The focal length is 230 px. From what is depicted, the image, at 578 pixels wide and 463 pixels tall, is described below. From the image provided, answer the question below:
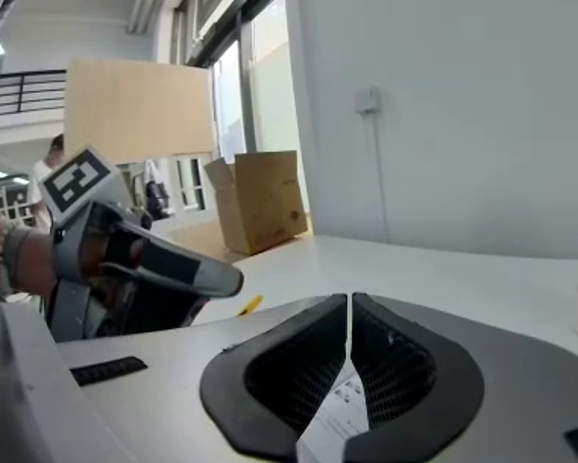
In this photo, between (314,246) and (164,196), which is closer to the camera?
(314,246)

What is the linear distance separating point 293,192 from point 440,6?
0.982 meters

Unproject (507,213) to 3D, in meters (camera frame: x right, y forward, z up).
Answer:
(0.580, 0.440, 0.023)

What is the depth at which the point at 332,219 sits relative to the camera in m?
0.966

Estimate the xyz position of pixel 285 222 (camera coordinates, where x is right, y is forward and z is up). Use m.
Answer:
(-0.015, 1.116, 0.043)

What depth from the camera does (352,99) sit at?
0.717 m

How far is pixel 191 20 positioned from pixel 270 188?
3.652 m

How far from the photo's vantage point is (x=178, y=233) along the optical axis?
1.593m

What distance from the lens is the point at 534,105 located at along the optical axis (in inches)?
11.65

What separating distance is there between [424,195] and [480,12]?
58.9cm

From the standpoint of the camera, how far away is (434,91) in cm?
49.1

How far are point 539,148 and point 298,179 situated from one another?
1.014 metres

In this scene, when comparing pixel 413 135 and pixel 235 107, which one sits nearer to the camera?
pixel 413 135

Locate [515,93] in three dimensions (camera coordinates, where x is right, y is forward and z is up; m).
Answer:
(0.559, 0.324, 0.334)

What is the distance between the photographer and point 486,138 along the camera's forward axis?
0.427m

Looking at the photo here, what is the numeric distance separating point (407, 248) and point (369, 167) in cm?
31.9

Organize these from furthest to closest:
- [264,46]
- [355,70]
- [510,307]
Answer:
[264,46], [355,70], [510,307]

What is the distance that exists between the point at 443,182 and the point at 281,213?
0.728m

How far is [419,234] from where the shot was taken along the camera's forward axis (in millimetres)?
678

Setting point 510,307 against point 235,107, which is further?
point 235,107

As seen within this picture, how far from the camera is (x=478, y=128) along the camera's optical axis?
0.433m

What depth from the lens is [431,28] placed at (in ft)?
1.371

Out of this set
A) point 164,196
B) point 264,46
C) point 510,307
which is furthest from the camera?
point 164,196
